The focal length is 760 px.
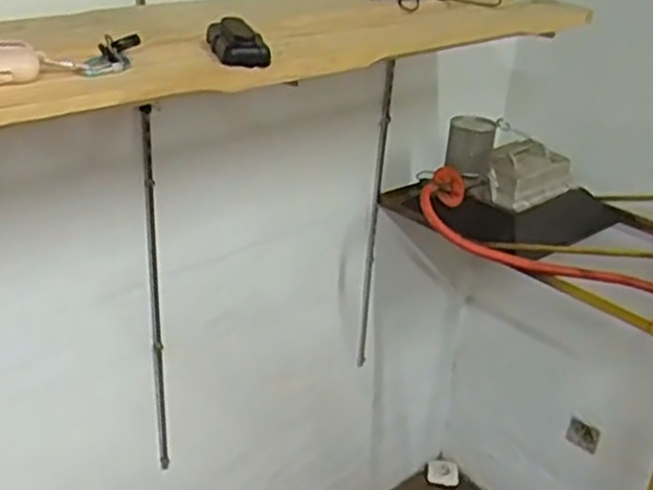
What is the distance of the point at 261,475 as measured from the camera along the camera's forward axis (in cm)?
173.9

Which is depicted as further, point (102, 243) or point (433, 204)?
point (433, 204)

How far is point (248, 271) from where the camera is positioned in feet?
4.901

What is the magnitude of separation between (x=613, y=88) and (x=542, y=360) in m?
0.670

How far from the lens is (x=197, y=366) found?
1.534 meters

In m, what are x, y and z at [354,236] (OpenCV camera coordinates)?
(0.055, -0.018, 1.526)

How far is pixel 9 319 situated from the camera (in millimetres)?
1104

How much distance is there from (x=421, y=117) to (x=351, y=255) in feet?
1.019

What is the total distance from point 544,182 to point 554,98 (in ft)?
0.959

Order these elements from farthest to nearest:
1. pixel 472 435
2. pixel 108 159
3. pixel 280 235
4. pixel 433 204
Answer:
pixel 472 435, pixel 280 235, pixel 433 204, pixel 108 159

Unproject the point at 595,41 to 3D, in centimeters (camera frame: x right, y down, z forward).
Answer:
(51.9, -39.2, 146.0)

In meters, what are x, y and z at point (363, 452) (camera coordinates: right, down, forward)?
(0.091, 0.508, 1.876)

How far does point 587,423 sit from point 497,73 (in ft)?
2.695

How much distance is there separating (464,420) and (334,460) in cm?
41.5

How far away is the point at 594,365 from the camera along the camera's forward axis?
1.667m

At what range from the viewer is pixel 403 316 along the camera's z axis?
1706 mm

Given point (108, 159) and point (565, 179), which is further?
point (565, 179)

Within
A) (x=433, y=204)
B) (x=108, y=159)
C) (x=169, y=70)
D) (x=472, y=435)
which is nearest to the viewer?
(x=169, y=70)

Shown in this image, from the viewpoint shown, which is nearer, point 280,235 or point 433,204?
point 433,204

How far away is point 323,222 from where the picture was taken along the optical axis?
1.488 meters

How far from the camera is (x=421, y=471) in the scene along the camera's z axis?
82.07 inches

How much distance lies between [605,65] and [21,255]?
3.609 ft

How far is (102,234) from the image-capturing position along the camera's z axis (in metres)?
1.122
